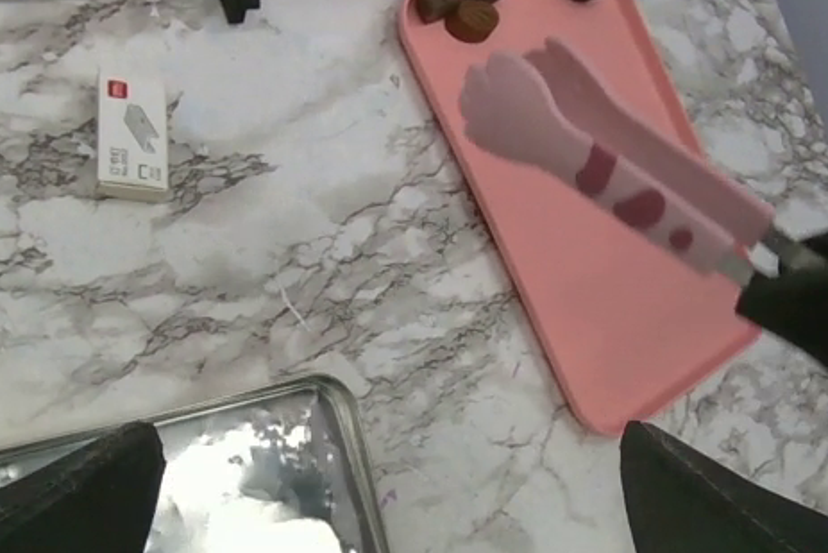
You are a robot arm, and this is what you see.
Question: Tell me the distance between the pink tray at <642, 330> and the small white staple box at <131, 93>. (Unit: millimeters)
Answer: Around 346mm.

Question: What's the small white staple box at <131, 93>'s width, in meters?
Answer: I'd estimate 0.030m.

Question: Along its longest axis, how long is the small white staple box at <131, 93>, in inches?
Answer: 2.4in or so.

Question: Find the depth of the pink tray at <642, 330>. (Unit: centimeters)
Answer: Somewhere near 52.4cm.

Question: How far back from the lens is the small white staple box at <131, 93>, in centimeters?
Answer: I'd estimate 35.8cm.

